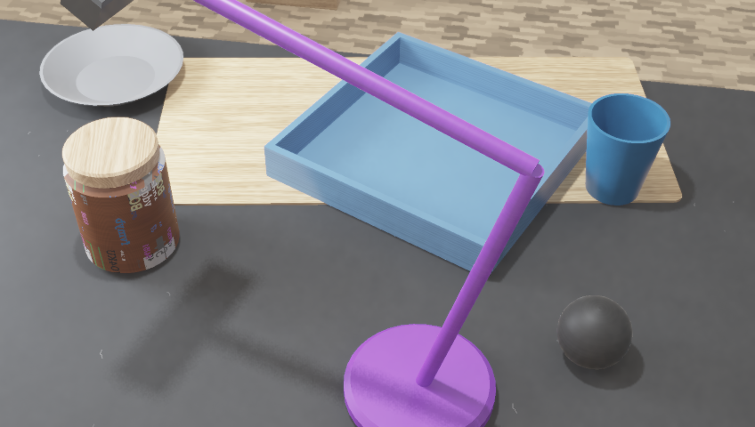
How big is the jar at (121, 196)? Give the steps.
Actual span ~ 12.9 cm
Edges: (102, 119), (140, 270)
Apparent span = sqrt((140 - 102)**2 + (270 - 119)**2) = 156 px
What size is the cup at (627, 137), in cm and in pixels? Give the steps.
Actual span ~ 10.0 cm
Edges: (625, 203), (630, 93)
Apparent span = sqrt((630 - 625)**2 + (203 - 93)**2) = 110 px
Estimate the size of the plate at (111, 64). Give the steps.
Actual span ~ 14.6 cm
Edges: (41, 64), (182, 64)
Apparent span = 182 - 41 = 141 px
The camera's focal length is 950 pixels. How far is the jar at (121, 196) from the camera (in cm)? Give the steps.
Distance from the camera = focal length * actual span / apparent span = 950 * 12.9 / 156 = 78.6 cm
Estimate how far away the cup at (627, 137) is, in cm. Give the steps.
Distance from the camera = focal length * actual span / apparent span = 950 * 10.0 / 110 = 86.4 cm
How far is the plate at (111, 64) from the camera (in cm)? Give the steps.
Distance from the camera = focal length * actual span / apparent span = 950 * 14.6 / 141 = 98.4 cm
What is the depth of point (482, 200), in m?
0.87
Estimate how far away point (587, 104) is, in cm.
92.2
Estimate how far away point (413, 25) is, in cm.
258.2
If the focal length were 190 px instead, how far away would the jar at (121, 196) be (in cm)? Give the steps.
Distance from the camera = focal length * actual span / apparent span = 190 * 12.9 / 156 = 15.7 cm
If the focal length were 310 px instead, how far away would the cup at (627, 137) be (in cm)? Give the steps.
Distance from the camera = focal length * actual span / apparent span = 310 * 10.0 / 110 = 28.2 cm
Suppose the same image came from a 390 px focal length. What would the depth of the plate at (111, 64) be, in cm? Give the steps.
Distance from the camera = focal length * actual span / apparent span = 390 * 14.6 / 141 = 40.4 cm
